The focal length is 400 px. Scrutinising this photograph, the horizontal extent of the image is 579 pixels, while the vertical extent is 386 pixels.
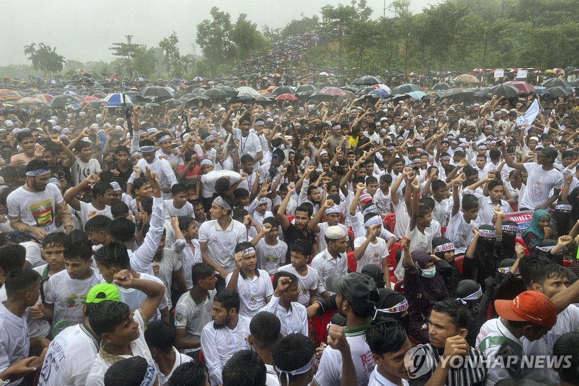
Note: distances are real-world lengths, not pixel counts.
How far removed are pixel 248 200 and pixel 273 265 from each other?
1.38 m

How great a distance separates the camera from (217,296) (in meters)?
3.59

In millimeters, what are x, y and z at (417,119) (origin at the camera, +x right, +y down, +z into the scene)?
(4106, -2368, 12812)

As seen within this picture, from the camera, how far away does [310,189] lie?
6.40 meters

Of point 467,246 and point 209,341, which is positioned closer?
point 209,341

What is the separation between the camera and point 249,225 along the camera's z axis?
559cm

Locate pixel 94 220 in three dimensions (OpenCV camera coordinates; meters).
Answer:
(-2.02, 0.28, 4.12)

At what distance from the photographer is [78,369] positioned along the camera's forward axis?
97.4 inches

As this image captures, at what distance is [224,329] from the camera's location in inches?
141

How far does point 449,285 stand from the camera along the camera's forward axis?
4516 mm

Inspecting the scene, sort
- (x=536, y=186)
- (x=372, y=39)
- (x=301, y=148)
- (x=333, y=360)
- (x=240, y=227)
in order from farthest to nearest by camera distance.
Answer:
(x=372, y=39) > (x=301, y=148) > (x=536, y=186) > (x=240, y=227) > (x=333, y=360)

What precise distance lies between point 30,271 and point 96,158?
20.5 feet

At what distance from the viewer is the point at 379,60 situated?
36.2 meters

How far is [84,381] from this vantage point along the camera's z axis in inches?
97.7

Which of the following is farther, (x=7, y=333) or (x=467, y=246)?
(x=467, y=246)

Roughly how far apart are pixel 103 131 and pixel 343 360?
9.05 m

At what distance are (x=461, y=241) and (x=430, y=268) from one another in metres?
1.68

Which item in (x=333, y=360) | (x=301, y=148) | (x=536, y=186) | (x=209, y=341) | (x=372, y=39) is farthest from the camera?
(x=372, y=39)

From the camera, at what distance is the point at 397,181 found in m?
6.45

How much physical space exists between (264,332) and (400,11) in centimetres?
6457

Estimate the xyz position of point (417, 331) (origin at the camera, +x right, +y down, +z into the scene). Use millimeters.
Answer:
(1313, 1423, 4098)

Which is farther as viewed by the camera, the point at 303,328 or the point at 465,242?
the point at 465,242

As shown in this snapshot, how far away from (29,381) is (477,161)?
28.5 ft
